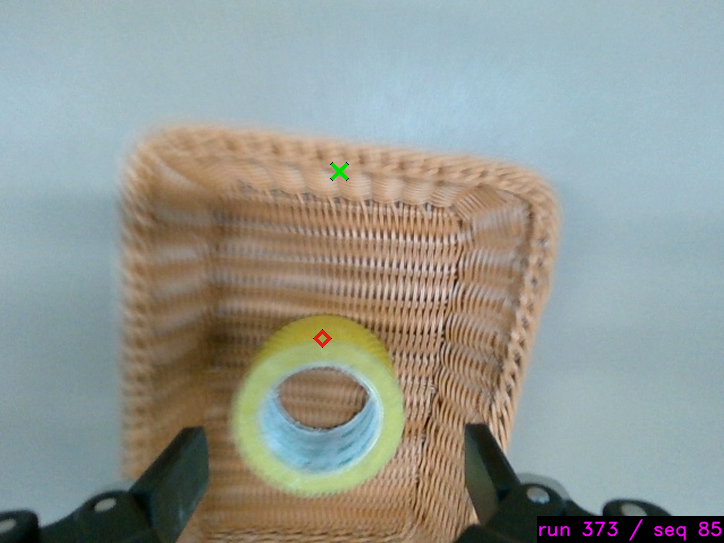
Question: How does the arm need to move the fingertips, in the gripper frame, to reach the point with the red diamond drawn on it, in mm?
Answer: left 15 mm, then up 7 mm, then forward 110 mm

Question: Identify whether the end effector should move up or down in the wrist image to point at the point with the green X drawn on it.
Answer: up

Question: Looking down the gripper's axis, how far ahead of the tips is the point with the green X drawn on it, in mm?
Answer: about 105 mm

